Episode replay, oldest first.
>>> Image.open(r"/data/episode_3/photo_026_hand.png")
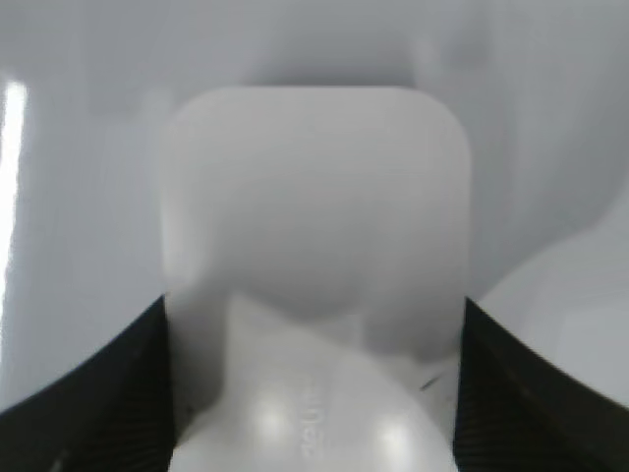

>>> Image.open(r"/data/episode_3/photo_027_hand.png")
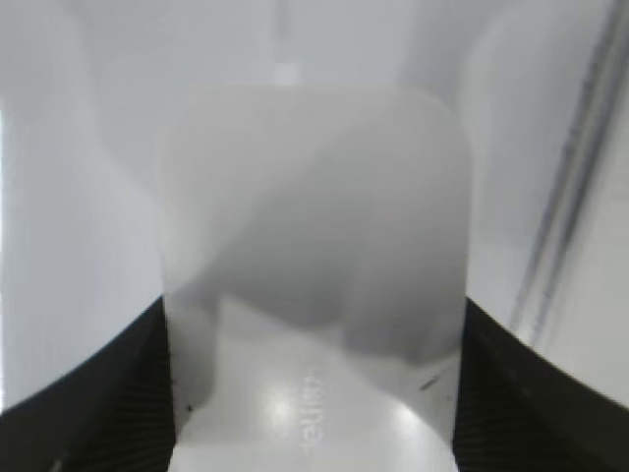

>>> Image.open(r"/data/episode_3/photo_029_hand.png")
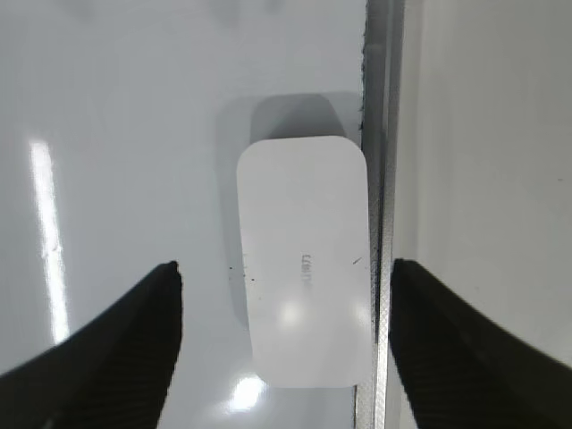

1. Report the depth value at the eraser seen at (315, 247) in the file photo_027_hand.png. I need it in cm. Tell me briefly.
9.5 centimetres or so.
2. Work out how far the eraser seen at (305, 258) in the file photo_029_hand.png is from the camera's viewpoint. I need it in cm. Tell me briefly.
21.7 centimetres.
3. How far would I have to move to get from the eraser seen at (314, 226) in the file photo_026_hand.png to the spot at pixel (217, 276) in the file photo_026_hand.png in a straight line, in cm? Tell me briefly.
That's roughly 2.2 centimetres.
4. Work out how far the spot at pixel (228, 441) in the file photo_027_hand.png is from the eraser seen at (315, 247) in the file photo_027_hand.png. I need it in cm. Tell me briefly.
Best guess: 4.6 centimetres.
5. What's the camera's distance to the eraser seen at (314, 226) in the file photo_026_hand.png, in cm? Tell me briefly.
Roughly 9.5 centimetres from the viewpoint.
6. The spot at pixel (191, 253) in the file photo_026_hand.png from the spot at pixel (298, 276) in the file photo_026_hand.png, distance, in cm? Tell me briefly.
About 2.2 centimetres, straight-line.
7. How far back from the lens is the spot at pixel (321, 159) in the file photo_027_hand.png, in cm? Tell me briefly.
Looks like 9.3 centimetres.
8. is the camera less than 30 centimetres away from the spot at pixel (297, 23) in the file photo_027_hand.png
Yep
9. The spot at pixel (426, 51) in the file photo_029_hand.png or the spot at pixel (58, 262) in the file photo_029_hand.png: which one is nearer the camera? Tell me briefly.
The spot at pixel (426, 51) in the file photo_029_hand.png, by the look of it.
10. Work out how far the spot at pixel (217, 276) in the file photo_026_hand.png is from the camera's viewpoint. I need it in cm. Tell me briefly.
Roughly 9.7 centimetres from the viewpoint.
